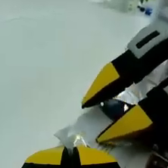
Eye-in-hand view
Prompt: What's the distance from my viewpoint to the spot at pixel (35,72), in inches?
Response: 8.3 inches

Prompt: Depth-wise, the spot at pixel (96,87) or the spot at pixel (156,74): which comes first?
Response: The spot at pixel (96,87)

Prompt: Work out how far the spot at pixel (18,58) is from the spot at pixel (96,87). (in inches)
Response: 5.7 inches

Prompt: Now determine: the spot at pixel (3,47) or the spot at pixel (26,25), which is farther from the camera?
Response: The spot at pixel (26,25)

